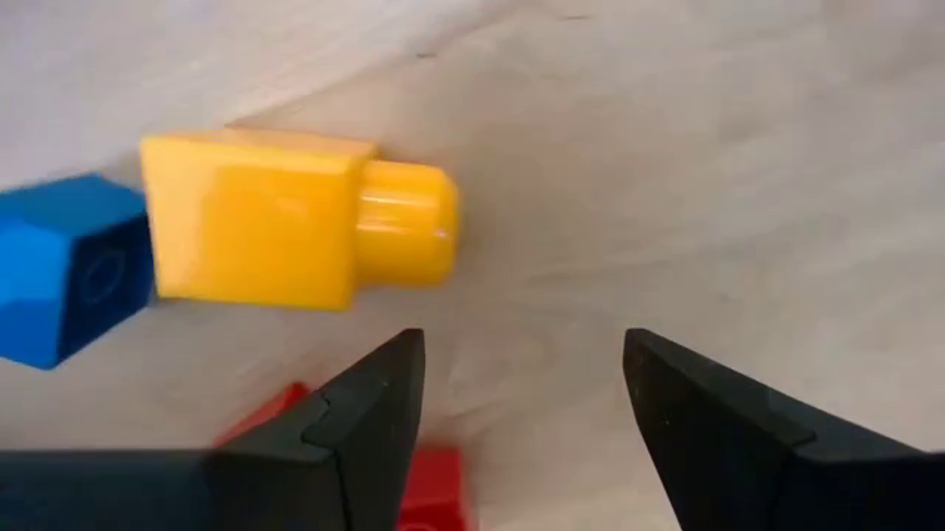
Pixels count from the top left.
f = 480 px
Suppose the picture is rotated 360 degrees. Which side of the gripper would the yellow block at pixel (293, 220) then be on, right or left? left
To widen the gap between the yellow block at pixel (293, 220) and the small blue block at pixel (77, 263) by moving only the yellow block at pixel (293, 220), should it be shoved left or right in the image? right
